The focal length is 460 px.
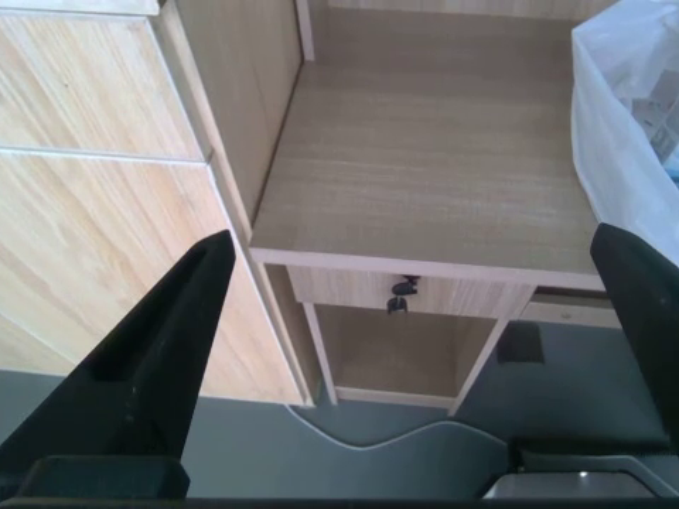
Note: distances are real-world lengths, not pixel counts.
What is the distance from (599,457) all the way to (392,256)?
0.845 m

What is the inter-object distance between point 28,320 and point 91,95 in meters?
0.555

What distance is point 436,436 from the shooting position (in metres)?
1.036

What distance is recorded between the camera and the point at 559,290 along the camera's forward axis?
1.807 feet

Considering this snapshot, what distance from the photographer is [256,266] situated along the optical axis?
56.0 centimetres

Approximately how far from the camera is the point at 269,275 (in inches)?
23.30

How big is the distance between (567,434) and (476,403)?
0.686ft

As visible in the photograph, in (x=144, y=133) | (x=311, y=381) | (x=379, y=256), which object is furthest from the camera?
(x=311, y=381)

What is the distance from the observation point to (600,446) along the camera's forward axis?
100.5cm

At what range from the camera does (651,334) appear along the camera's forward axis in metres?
0.098

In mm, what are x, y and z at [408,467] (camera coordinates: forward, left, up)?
(1003, -145, -459)

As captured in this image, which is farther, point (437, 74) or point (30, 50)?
point (437, 74)

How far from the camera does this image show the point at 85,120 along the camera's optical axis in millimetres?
391

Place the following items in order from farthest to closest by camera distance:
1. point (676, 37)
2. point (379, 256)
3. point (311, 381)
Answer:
point (311, 381) → point (676, 37) → point (379, 256)

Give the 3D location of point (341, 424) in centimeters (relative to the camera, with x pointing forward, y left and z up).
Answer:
(106.1, -0.2, -38.6)

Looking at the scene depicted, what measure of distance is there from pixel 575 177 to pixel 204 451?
3.029 feet

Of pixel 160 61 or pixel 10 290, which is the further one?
pixel 10 290

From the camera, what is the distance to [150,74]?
343mm

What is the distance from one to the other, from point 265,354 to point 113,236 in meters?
0.329

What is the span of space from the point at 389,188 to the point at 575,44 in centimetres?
25.4

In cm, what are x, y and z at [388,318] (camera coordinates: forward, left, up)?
(106.8, -10.8, -14.8)

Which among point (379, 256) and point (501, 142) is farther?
point (501, 142)

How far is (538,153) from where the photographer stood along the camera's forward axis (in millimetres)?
558
